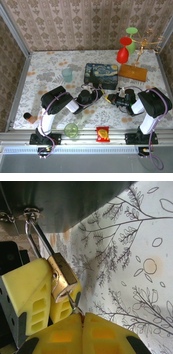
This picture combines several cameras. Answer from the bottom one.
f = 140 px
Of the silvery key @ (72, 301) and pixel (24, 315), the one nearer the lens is pixel (24, 315).
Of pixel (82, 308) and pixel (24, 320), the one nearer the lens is pixel (24, 320).
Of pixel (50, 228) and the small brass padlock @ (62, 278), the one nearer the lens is the small brass padlock @ (62, 278).
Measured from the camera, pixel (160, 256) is 2.9 inches away.
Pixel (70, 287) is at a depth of 3.6 inches.
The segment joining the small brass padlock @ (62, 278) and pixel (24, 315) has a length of 1.5 inches.
